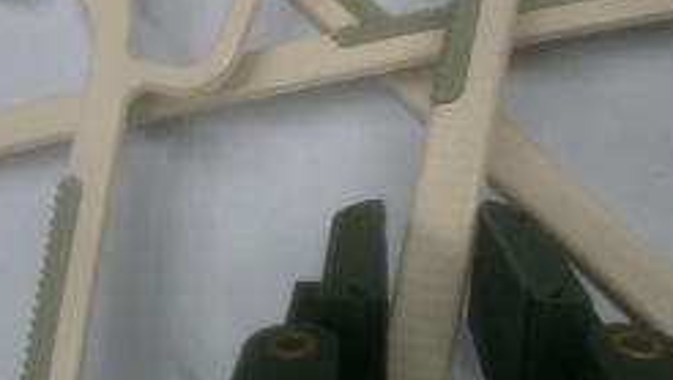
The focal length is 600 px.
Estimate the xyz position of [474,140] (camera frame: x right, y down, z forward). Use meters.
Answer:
(0.022, -0.008, 0.093)

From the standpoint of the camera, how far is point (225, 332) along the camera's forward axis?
13.2cm

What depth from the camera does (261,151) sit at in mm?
143

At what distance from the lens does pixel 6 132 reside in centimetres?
15.0

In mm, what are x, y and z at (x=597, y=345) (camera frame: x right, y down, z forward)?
(30, 18, 65)

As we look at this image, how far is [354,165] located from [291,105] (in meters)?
0.022

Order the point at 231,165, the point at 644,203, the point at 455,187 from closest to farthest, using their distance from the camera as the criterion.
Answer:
the point at 455,187 < the point at 644,203 < the point at 231,165

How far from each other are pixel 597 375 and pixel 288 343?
0.035 meters

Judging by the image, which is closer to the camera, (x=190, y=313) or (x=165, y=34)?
(x=190, y=313)

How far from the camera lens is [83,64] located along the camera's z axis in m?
0.159

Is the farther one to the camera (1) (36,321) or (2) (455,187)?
(1) (36,321)

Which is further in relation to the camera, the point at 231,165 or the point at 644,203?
the point at 231,165

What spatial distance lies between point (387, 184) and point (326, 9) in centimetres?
4.7

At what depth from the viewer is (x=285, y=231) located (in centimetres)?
13.6

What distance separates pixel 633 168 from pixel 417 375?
7.4 centimetres

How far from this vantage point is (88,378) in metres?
0.135

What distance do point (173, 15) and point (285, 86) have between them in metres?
0.043

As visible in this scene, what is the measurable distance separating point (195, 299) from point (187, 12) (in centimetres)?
7.5

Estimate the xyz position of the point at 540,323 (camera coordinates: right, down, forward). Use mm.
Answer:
(24, 16, 69)

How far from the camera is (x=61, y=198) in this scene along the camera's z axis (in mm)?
135

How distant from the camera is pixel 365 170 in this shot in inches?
5.39

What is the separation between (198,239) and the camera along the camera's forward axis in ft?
0.458

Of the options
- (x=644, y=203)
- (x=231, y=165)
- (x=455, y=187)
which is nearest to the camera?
(x=455, y=187)
